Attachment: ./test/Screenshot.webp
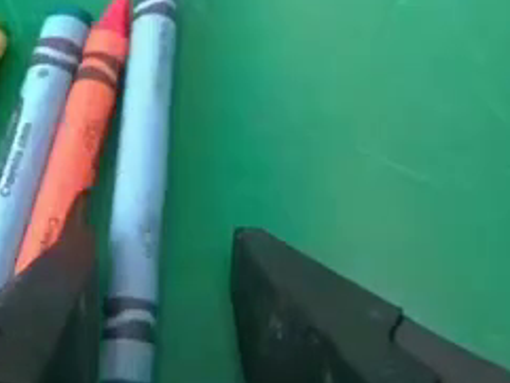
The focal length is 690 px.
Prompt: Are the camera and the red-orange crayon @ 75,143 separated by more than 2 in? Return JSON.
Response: {"answer": true}

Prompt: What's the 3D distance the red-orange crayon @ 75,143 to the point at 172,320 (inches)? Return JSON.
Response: {"answer_in": 1.3}

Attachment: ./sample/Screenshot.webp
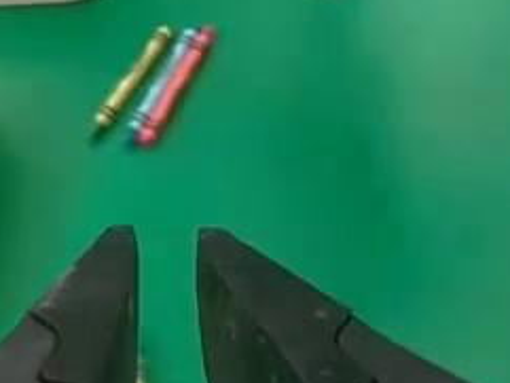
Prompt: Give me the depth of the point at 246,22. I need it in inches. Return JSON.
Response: {"answer_in": 16.8}

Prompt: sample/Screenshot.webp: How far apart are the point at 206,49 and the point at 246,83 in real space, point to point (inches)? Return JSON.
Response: {"answer_in": 1.4}

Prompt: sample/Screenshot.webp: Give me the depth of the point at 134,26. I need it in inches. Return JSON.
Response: {"answer_in": 17.2}

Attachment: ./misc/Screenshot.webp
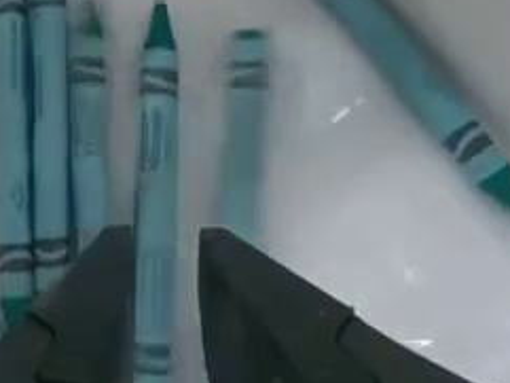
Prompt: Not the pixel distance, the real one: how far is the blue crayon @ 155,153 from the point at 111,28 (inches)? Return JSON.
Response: {"answer_in": 1.4}

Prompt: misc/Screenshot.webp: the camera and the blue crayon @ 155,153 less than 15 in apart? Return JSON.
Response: {"answer": true}

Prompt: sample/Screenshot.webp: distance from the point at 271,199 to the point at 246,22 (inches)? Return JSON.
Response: {"answer_in": 4.9}

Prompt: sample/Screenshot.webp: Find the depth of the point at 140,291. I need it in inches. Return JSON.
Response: {"answer_in": 13.8}

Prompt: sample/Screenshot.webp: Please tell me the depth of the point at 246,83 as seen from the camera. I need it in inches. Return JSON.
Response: {"answer_in": 15.9}

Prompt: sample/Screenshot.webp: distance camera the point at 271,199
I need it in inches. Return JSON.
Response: {"answer_in": 14.5}

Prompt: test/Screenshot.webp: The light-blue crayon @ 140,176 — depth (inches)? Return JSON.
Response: {"answer_in": 4.4}

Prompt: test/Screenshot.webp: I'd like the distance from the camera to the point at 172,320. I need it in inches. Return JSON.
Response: {"answer_in": 4.3}

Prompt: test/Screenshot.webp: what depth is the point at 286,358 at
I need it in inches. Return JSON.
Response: {"answer_in": 3.4}

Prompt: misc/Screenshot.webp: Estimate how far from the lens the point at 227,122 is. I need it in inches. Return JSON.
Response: {"answer_in": 6.4}

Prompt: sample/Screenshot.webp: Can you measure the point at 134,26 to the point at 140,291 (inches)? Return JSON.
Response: {"answer_in": 7.1}

